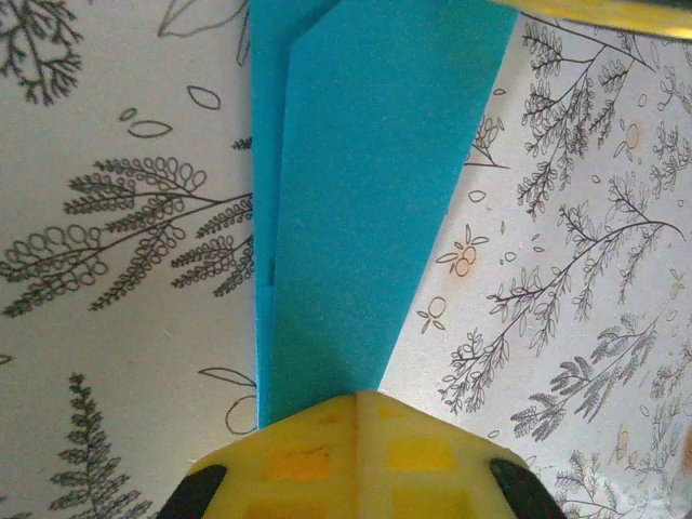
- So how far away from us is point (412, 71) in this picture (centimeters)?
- Maybe 8.8 centimeters.
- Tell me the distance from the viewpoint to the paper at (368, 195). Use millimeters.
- Somewhere near 87 millimeters.
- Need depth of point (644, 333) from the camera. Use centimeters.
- The camera is 18.6 centimeters from point (644, 333).
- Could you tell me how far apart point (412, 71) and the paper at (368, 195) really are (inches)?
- roughly 1.1 inches
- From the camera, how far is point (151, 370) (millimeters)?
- Around 71 millimeters.
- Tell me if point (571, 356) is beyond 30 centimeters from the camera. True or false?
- False
